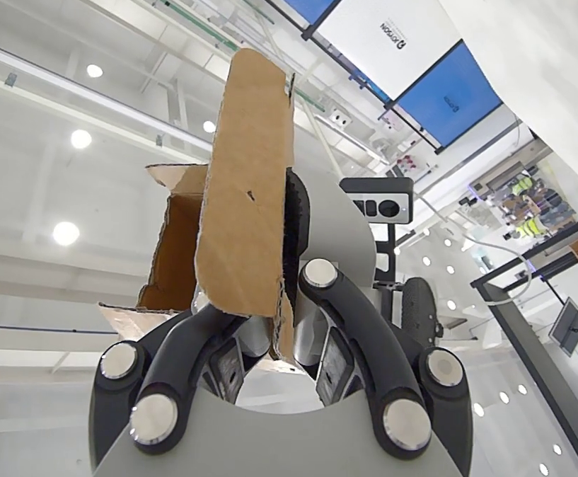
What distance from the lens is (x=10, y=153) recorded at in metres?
3.064

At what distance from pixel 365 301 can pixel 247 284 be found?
0.094 feet

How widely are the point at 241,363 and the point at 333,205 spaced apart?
0.167 feet

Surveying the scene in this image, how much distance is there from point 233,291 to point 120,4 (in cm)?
497.2

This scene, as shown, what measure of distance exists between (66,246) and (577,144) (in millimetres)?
3628

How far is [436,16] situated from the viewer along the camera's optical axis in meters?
2.581

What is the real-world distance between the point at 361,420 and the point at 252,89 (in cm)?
8.7

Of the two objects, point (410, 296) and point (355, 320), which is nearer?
point (355, 320)

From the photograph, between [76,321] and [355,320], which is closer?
[355,320]

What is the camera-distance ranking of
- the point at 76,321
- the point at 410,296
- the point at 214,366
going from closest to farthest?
the point at 214,366
the point at 410,296
the point at 76,321

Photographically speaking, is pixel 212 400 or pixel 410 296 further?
pixel 410 296

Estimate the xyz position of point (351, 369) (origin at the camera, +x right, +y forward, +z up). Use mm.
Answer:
(13, 82, -29)

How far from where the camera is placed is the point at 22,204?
302.8 centimetres

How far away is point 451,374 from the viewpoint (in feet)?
0.249

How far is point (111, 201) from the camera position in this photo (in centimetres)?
346.8

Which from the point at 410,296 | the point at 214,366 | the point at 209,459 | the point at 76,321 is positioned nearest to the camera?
the point at 209,459

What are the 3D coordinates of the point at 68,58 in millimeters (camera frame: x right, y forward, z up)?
(-2487, 3541, 1985)

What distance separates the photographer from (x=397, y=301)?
0.252 meters

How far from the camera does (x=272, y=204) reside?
9.1 centimetres

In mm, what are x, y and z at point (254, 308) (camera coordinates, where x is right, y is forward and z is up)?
(-9, 82, -16)

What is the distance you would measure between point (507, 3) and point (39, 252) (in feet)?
11.874

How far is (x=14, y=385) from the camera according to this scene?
8.820ft

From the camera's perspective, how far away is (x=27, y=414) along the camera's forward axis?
2.625 m
